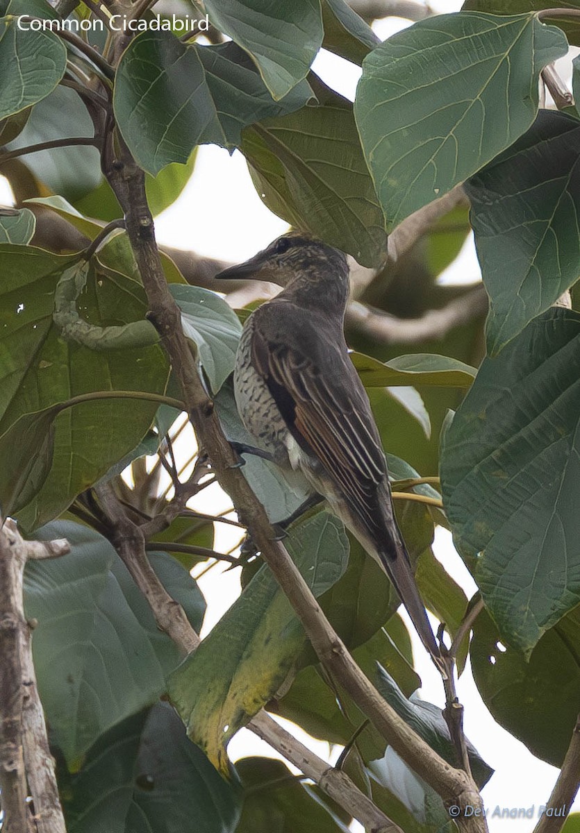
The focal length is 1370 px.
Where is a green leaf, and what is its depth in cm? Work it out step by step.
Pixel: (254, 642)
Opposite edges: (192, 737), (334, 520)
Span in pixels = √((334 - 192)² + (737 - 520)²) = 259 px
Actual span ≈ 10.4 cm
Distance = focal length × actual span / span in pixels = 1370 × 10.4 / 259 = 55.0 cm
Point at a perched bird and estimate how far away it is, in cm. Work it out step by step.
Pixel: (321, 402)
Opposite edges: (264, 249), (437, 662)
Span in pixels = √((437 - 264)² + (662 - 249)²) = 448 px
Actual span ≈ 21.8 cm
Distance = focal length × actual span / span in pixels = 1370 × 21.8 / 448 = 66.7 cm
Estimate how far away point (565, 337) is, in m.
0.53
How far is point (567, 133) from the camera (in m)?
0.52
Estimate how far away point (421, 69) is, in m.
0.48
